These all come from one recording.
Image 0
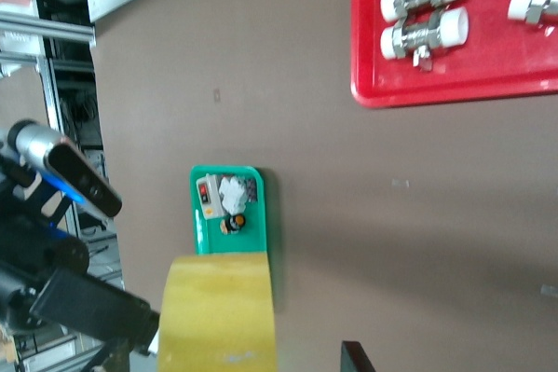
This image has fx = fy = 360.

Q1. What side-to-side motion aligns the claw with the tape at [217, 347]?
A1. Left 0.01m.

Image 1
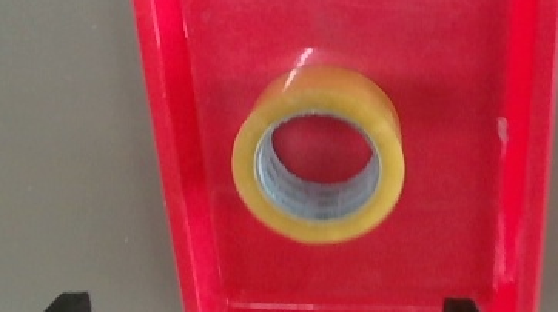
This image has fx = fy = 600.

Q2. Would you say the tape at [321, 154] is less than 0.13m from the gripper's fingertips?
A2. No.

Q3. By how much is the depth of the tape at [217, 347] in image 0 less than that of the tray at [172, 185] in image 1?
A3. 0.27m.

